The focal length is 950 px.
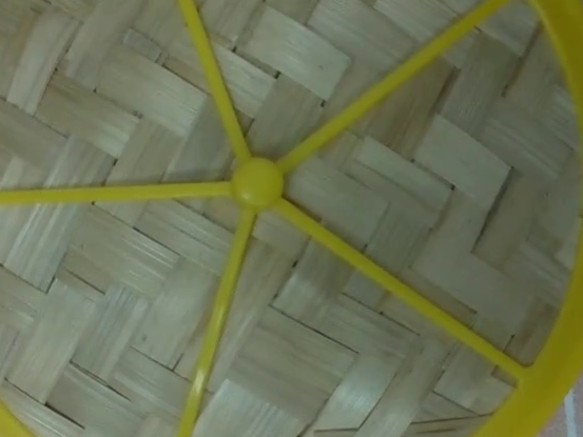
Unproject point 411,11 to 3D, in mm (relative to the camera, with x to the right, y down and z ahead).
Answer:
(34, -59, 279)

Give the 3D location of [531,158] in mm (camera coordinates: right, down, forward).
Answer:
(69, -17, 282)

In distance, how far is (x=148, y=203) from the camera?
267 millimetres

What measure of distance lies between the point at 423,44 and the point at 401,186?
41 mm

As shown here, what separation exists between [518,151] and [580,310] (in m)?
0.050

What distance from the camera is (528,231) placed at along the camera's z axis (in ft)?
0.920

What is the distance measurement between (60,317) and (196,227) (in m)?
0.047

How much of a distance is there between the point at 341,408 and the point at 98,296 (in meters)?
0.077

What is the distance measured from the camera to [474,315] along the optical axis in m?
0.277

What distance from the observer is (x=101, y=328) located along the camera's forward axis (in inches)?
10.55

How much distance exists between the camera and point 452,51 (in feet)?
0.916

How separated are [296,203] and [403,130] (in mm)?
37

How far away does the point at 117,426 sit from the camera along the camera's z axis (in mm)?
269

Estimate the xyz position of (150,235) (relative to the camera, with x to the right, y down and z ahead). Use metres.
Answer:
(-0.040, 0.005, 0.267)

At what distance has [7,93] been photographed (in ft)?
0.883

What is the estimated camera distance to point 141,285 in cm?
26.8

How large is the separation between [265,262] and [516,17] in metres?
0.102

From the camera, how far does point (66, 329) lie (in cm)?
26.7
